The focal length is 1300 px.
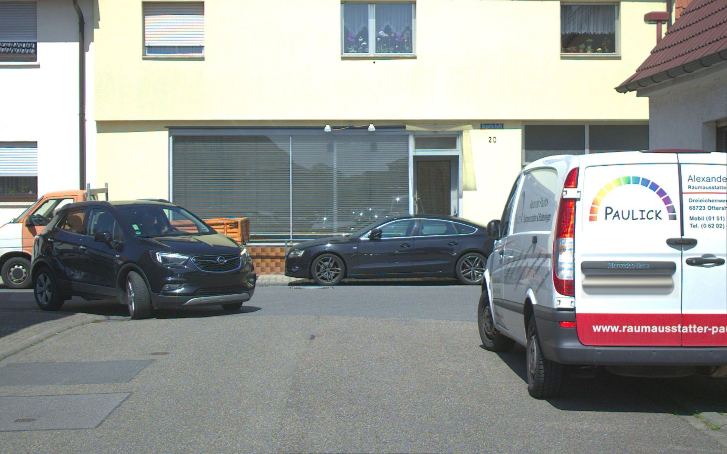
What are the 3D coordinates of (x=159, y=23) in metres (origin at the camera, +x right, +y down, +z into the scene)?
(-4.35, -4.26, 27.93)

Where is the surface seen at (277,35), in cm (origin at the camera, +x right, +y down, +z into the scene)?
(-179, -398, 2778)

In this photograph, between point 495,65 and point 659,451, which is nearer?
point 659,451

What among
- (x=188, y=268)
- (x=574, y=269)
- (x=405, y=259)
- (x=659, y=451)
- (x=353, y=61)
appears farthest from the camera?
(x=353, y=61)

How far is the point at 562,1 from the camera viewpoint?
91.3ft

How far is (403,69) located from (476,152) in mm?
2375

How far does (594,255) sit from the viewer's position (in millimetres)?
9083

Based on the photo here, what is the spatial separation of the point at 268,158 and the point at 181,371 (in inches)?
805

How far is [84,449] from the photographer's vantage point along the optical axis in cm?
814

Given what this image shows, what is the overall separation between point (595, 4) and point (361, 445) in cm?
2147

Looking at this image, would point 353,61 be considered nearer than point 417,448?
No

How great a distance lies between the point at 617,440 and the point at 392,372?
3.31 meters

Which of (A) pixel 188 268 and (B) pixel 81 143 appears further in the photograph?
(B) pixel 81 143

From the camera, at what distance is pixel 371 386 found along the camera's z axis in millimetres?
10596

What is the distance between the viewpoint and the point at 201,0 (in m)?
27.8

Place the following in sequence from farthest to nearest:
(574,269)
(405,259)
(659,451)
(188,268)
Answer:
(405,259), (188,268), (574,269), (659,451)

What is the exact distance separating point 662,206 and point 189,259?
945 cm

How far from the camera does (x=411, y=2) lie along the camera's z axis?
28.0 metres

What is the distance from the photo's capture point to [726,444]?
27.6 ft

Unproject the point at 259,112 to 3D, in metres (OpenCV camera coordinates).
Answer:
(-2.17, -2.33, 27.78)

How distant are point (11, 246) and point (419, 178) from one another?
10.9 metres

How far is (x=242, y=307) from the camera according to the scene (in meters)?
18.4

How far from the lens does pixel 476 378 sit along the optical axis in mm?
11129
